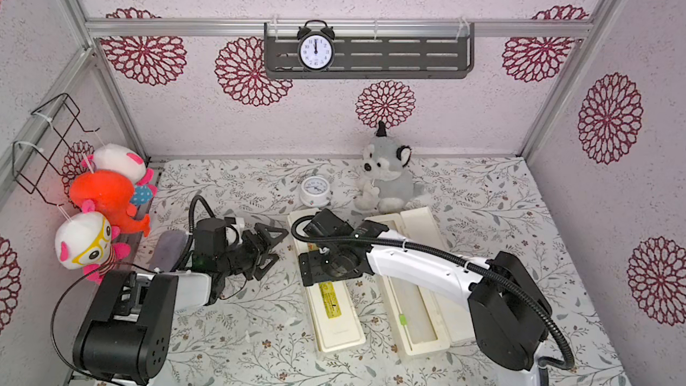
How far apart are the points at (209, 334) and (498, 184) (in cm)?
89.1
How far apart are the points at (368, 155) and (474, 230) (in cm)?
35.9
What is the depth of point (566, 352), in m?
0.434
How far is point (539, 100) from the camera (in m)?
1.139
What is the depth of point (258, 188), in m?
1.169
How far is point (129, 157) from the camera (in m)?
0.968
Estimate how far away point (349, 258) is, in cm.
65.4
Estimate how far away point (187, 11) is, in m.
0.933
